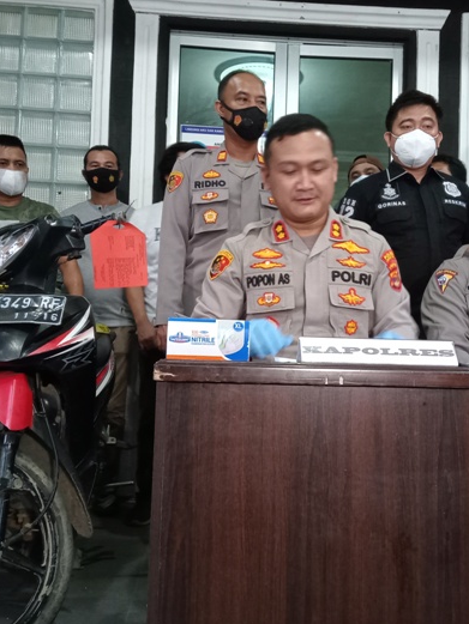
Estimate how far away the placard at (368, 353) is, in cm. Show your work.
Endpoints: (299, 350), (456, 353)
True span ≈ 30.5 cm
Apparent span = sqrt((456 - 299)^2 + (353 - 350)^2) = 157 px
Focal length ≈ 780 px
Distance = focal length * true span / apparent span = 780 * 30.5 / 157 = 151.5 cm
